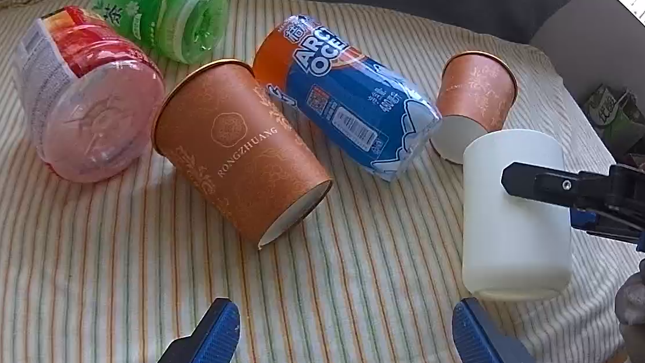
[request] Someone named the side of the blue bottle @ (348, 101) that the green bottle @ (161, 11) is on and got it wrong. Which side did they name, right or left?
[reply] Right.
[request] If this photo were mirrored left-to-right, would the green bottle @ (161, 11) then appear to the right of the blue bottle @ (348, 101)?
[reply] Yes.
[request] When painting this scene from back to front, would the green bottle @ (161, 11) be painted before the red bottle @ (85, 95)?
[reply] Yes.
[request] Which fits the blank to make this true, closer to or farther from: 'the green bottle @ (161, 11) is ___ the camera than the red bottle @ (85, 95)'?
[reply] Farther from.
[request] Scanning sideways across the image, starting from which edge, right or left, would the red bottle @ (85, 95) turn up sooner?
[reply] Left.
